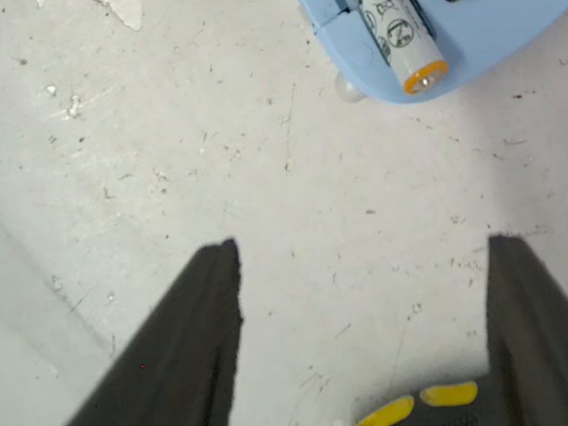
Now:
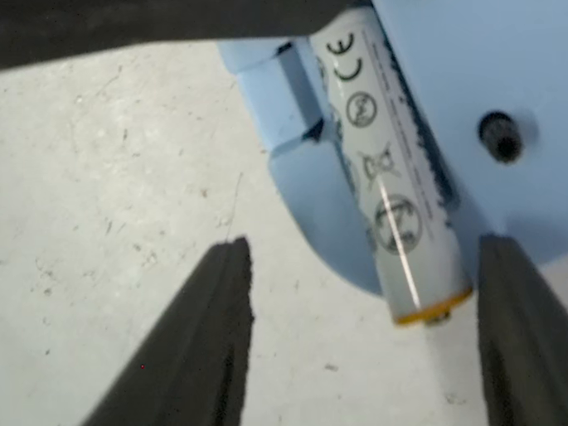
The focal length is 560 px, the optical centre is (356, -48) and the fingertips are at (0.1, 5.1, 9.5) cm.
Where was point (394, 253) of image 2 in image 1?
[400, 48]
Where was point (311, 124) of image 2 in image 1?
[342, 8]
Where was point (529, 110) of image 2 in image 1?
out of view
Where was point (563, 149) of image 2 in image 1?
out of view
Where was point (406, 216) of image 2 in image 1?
[404, 28]
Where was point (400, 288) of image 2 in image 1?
[406, 67]
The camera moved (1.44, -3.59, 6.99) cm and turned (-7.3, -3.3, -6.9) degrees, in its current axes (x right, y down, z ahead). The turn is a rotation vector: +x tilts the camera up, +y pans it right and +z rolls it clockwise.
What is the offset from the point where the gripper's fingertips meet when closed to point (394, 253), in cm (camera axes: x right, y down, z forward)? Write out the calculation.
In image 1: (400, 48)
Lens distortion: small
With the camera's turn undone = (400, 48) rotated by (7.3, 3.3, 6.9) degrees = (424, -17)
Disparity in y = -17 - 253 = -270 px
Pixels from centre = -17 - (-48) = 31 px
Depth = (focal length × move down - pixels from centre × move ahead) / disparity = (560 × (-3.59) - 31 × 6.99) / (-270) = (-2010.4 - 216.69) / (-270) = -2227.09 / (-270) = 8.2 cm
Right of the camera ≈ 0.6 cm
Down from the camera ≈ 4.2 cm
From the fingertips = (right, down, depth) - fingertips = (0.6, 4.2, 8.2) - (0.1, 5.1, 9.5) = (0.5, -0.9, -1.3) cm
Is that point where the fingertips would close? maybe
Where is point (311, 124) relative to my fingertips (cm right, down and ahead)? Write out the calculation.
In image 1: (342, 8)
Lens distortion: small
With the camera's turn undone = (342, 8) rotated by (7.3, 3.3, 6.9) degrees = (372, -64)
Disparity in y = -64 - 124 = -188 px
Pixels from centre = -64 - (-48) = -16 px
Depth = (focal length × move down - pixels from centre × move ahead) / disparity = (560 × (-3.59) - (-16) × 6.99) / (-188) = (-2010.4 - (-111.84)) / (-188) = -1898.56 / (-188) = 10.1 cm
Right of the camera ≈ -0.8 cm
Down from the camera ≈ 2.9 cm
From the fingertips = (right, down, depth) - fingertips = (-0.8, 2.9, 10.1) - (0.1, 5.1, 9.5) = (-0.9, -2.2, 0.6) cm
Is that point where the fingertips would close? maybe
